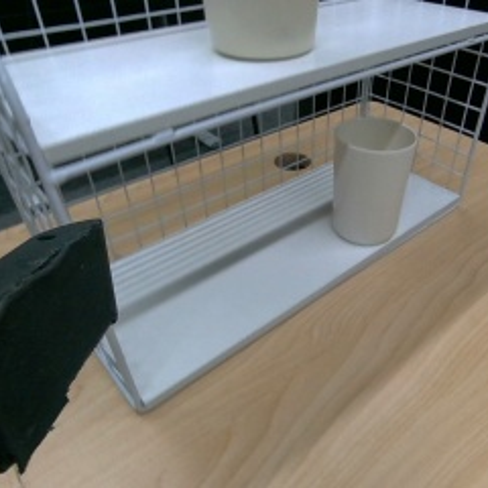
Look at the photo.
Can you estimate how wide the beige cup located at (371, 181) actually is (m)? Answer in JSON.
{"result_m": 0.063}

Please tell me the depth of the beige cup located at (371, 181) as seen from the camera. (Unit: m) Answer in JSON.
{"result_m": 0.379}

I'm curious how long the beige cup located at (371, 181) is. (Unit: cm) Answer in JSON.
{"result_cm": 11.7}

